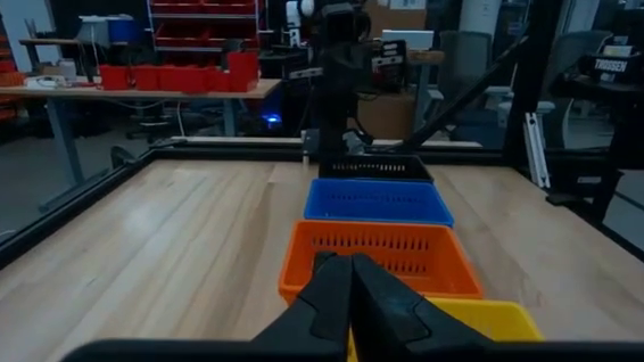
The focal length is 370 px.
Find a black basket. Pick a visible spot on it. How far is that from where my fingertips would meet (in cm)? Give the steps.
Where the fingertips would meet: pixel (355, 272), depth ≈ 11.0 cm
Black basket: pixel (378, 166), depth ≈ 55.1 cm
Ahead = object depth − fingertip depth = 55.1 − 11.0 = 44.1 cm
Right of the fingertips ≈ 7.4 cm
Down from the fingertips ≈ -8.1 cm
Straight-line distance = √(ahead² + right² + down²) = √(44.1² + 7.4² + (-8.1)²) = 45.4 cm
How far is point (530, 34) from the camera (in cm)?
67.8
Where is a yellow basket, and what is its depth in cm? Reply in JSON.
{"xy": [498, 319], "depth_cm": 24.7}
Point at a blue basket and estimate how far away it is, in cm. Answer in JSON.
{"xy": [345, 199], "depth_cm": 47.6}
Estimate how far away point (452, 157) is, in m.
0.760
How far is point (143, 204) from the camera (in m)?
0.564
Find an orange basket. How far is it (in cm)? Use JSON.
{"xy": [415, 251], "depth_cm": 36.6}
